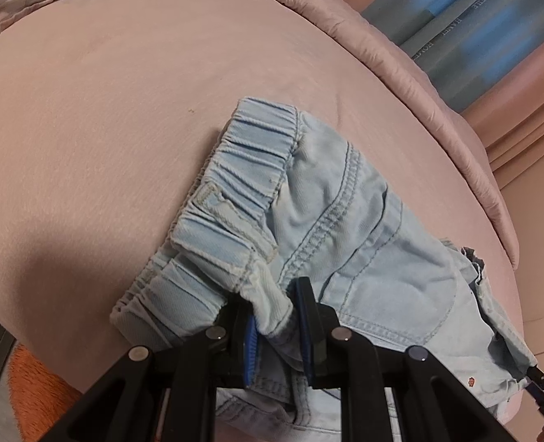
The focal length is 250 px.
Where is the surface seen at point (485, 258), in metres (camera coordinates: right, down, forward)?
(0.484, 0.086, 0.419)

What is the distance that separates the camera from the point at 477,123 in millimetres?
1068

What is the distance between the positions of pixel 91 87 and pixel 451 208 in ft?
1.692

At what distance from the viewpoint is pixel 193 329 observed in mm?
89

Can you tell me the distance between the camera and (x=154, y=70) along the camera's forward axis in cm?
14.8

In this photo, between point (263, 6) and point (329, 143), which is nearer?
point (329, 143)

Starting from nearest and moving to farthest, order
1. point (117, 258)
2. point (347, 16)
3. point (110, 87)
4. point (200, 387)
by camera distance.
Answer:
point (200, 387), point (117, 258), point (110, 87), point (347, 16)

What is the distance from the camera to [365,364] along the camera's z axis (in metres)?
0.060

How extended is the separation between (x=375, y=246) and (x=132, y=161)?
143 mm

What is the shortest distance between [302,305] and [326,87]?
288 millimetres

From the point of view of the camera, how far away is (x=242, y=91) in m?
0.187

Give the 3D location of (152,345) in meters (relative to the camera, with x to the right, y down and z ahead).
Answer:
(-0.047, 0.049, 0.083)

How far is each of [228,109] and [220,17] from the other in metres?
0.208

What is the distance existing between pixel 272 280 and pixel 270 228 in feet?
0.088

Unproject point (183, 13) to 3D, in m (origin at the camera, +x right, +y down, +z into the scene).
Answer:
(-0.107, -0.245, 0.211)

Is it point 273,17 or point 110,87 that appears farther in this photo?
point 273,17

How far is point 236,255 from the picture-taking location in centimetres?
9.9

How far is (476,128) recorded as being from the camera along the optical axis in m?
1.089

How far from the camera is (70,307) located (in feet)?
0.235

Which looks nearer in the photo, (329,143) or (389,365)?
(389,365)

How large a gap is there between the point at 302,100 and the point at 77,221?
222 mm

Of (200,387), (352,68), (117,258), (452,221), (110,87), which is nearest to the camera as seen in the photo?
(200,387)

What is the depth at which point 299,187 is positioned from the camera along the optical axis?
12.9cm
